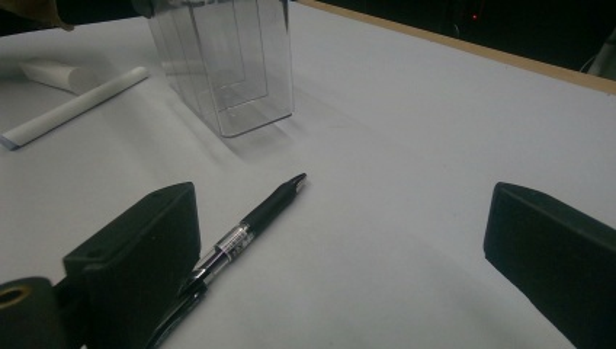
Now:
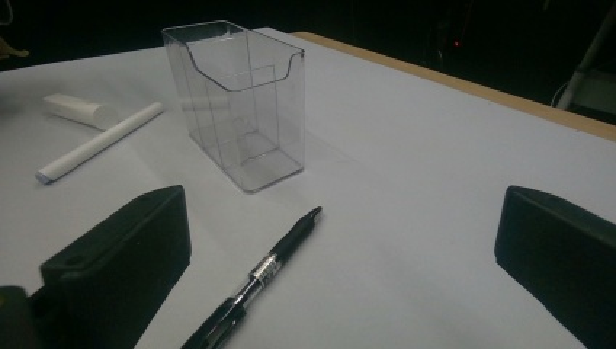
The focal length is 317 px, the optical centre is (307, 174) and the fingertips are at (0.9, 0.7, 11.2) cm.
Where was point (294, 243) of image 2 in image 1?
[270, 213]
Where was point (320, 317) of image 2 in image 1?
[292, 295]
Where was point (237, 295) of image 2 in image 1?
[199, 269]
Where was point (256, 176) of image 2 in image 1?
[237, 122]
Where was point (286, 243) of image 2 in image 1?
[262, 212]
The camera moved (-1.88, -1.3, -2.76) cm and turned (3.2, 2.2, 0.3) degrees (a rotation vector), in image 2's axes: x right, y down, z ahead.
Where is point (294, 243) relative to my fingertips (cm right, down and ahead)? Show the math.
Match in image 1: (270, 213)
Lens distortion: small
Without the rotation = (270, 213) rotated by (-3.2, -2.2, -0.3) degrees = (257, 232)
Shift in x = 257 - 294 = -37 px
Pixels from centre = 257 - 307 = -50 px
Depth = (focal length * move right - pixels from centre * move ahead) / shift = (317 * (-1.88) - (-50) * (-2.76)) / (-37) = (-595.96 - 138) / (-37) = -733.96 / (-37) = 19.8 cm
Right of the camera = (x - centre x) * depth / focal length = (294 - 307) * 19.8 / 317 = -0.8 cm
Down from the camera = (y - centre y) * depth / focal length = (243 - 174) * 19.8 / 317 = 4.3 cm
Offset = (right, down, depth) - fingertips = (-0.8, 4.3, 19.8) - (0.9, 0.7, 11.2) = (-1.7, 3.6, 8.6) cm
Would the fingertips close on that exact spot? no
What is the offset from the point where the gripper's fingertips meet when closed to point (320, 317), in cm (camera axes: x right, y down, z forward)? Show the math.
Match in image 1: (292, 295)
Lens distortion: small
Without the rotation = (292, 295) rotated by (-3.2, -2.2, -0.3) degrees = (280, 316)
Shift in x = 280 - 320 = -40 px
Pixels from centre = 280 - 307 = -27 px
Depth = (focal length * move right - pixels from centre * move ahead) / shift = (317 * (-1.88) - (-27) * (-2.76)) / (-40) = (-595.96 - 74.52) / (-40) = -670.48 / (-40) = 16.8 cm
Right of the camera = (x - centre x) * depth / focal length = (320 - 307) * 16.8 / 317 = 0.7 cm
Down from the camera = (y - centre y) * depth / focal length = (317 - 174) * 16.8 / 317 = 7.6 cm
Offset = (right, down, depth) - fingertips = (0.7, 7.6, 16.8) - (0.9, 0.7, 11.2) = (-0.2, 6.9, 5.6) cm
Would the fingertips close on that exact spot? no
